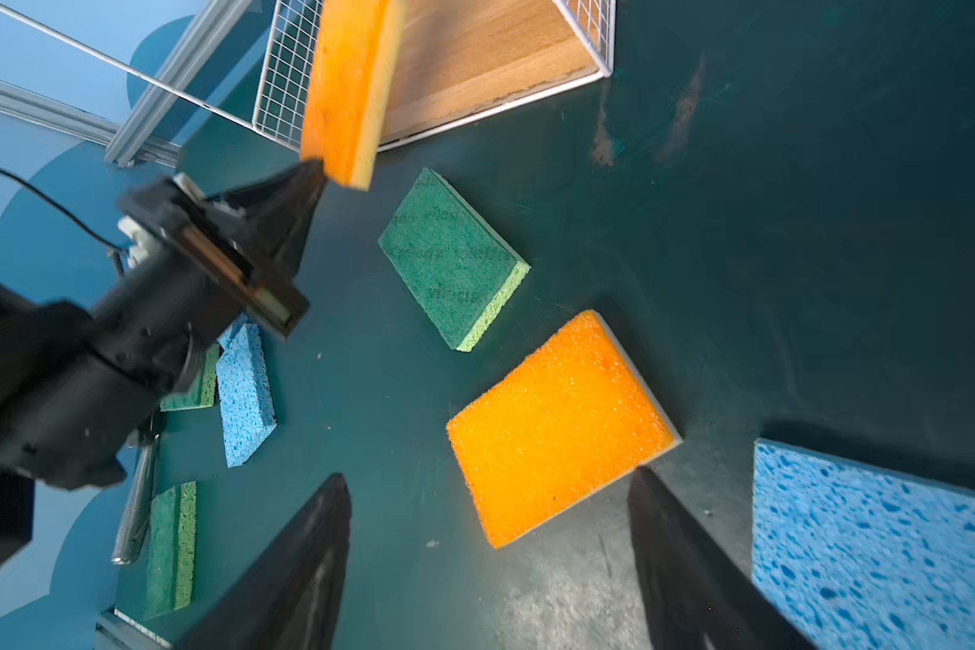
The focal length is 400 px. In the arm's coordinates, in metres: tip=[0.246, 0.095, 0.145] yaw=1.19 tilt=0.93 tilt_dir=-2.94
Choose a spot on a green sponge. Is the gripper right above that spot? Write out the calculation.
Green sponge: at (459, 267)
Where the gripper would land: (633, 447)
Offset right in the picture ≈ -0.104 m
Offset up in the picture ≈ 0.097 m
Picture right, in the arm's axes = (cos(yaw), sin(yaw)) = (cos(1.19), sin(1.19)) = (0.372, 0.928)
Picture up, in the arm's axes = (-sin(yaw), cos(yaw)) = (-0.928, 0.372)
Move = offset right × picture right + offset up × picture up = -0.104 × (0.372, 0.928) + 0.097 × (-0.928, 0.372) = (-0.129, -0.060) m
Goal = tip + move = (0.246, 0.095) + (-0.129, -0.060) = (0.117, 0.035) m
Distance to move = √((-0.129)² + (-0.060)²) = 0.142 m
Lined up (within 0.02 m)? 0.142 ≥ 0.02, so no
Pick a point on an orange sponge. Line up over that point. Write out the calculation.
Orange sponge: at (570, 421)
Where the gripper would land: (633, 447)
Offset right in the picture ≈ -0.031 m
Offset up in the picture ≈ 0.009 m
Picture right, in the arm's axes = (cos(yaw), sin(yaw)) = (cos(1.19), sin(1.19)) = (0.372, 0.928)
Picture up, in the arm's axes = (-sin(yaw), cos(yaw)) = (-0.928, 0.372)
Move = offset right × picture right + offset up × picture up = -0.031 × (0.372, 0.928) + 0.009 × (-0.928, 0.372) = (-0.020, -0.025) m
Goal = tip + move = (0.246, 0.095) + (-0.020, -0.025) = (0.226, 0.070) m
Distance to move = √((-0.020)² + (-0.025)²) = 0.032 m
Lined up before moving (within 0.02 m)? 0.032 ≥ 0.02, so no
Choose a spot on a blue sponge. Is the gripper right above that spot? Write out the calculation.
Blue sponge: at (244, 387)
Where the gripper would land: (633, 447)
Offset right in the picture ≈ -0.406 m
Offset up in the picture ≈ 0.025 m
Picture right, in the arm's axes = (cos(yaw), sin(yaw)) = (cos(1.19), sin(1.19)) = (0.372, 0.928)
Picture up, in the arm's axes = (-sin(yaw), cos(yaw)) = (-0.928, 0.372)
Move = offset right × picture right + offset up × picture up = -0.406 × (0.372, 0.928) + 0.025 × (-0.928, 0.372) = (-0.174, -0.367) m
Goal = tip + move = (0.246, 0.095) + (-0.174, -0.367) = (0.072, -0.272) m
Distance to move = √((-0.174)² + (-0.367)²) = 0.406 m
Lined up (within 0.02 m)? 0.406 ≥ 0.02, so no
